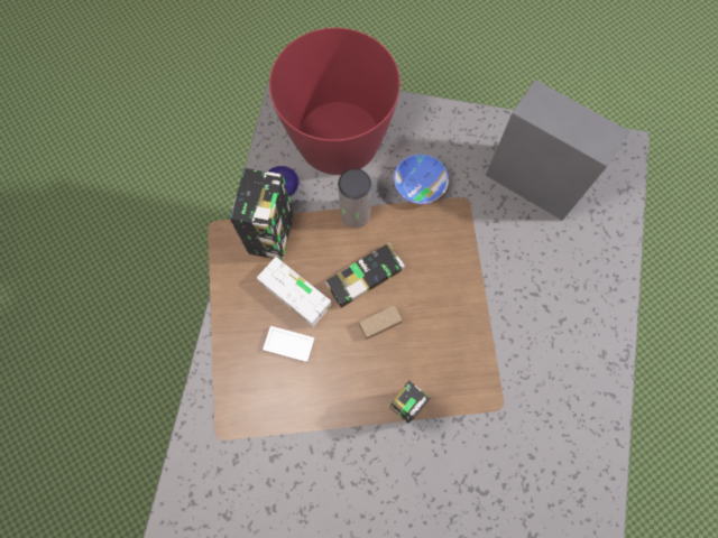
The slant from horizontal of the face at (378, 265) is 0°.
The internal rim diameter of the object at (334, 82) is 8 inches.
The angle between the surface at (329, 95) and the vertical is 11°.
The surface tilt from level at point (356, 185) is 0°.
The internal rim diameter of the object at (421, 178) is 4 inches.
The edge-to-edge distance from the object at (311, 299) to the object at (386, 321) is 2 inches.
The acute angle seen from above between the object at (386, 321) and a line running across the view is 26°.
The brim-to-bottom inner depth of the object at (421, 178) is 1 inch.
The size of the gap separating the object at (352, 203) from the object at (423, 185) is 2 inches.
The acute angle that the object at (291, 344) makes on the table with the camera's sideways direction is 15°.
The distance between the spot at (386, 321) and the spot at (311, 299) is 5 inches.
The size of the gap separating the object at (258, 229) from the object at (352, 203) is 3 inches.
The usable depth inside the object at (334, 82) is 7 inches.
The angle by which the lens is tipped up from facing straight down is 17°.
